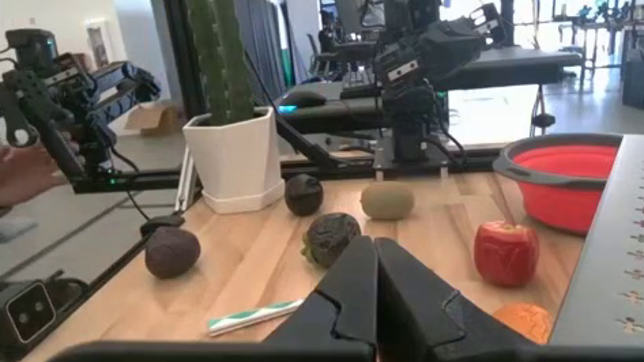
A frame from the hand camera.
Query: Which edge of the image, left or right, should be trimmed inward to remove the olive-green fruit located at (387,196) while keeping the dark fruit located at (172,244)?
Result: Right
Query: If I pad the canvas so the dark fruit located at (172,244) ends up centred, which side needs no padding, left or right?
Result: Right
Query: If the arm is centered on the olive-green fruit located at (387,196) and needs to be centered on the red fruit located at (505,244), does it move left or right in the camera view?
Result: Right
